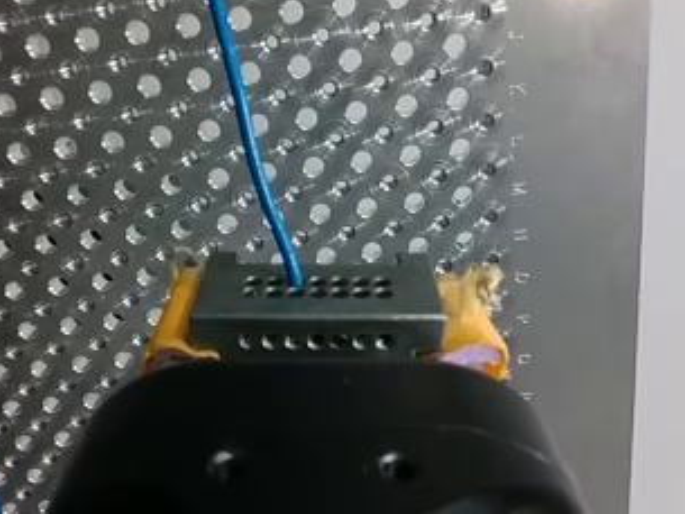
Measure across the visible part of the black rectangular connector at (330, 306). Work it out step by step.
Actual size ≈ 4.3 cm
Endpoints: (194, 306), (441, 306)
Size in the image = 441 − 194 = 247 px
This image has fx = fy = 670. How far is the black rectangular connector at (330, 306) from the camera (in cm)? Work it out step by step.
Distance = focal length × actual size / size in the image = 670 × 4.3 / 247 = 11.7 cm
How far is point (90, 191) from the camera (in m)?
0.285
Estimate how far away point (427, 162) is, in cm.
27.4
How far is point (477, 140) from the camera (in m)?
0.270
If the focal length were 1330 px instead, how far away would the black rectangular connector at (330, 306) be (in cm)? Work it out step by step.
Distance = focal length × actual size / size in the image = 1330 × 4.3 / 247 = 23.2 cm
